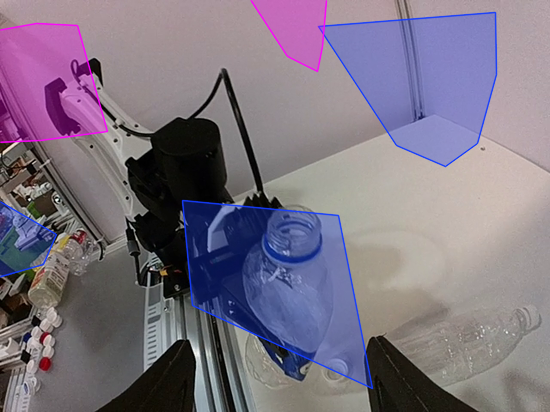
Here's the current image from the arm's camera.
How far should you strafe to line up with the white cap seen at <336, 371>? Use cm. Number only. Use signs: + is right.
7.5
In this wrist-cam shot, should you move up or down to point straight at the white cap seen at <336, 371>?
down
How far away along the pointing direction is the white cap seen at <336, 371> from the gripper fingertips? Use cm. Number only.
14.3
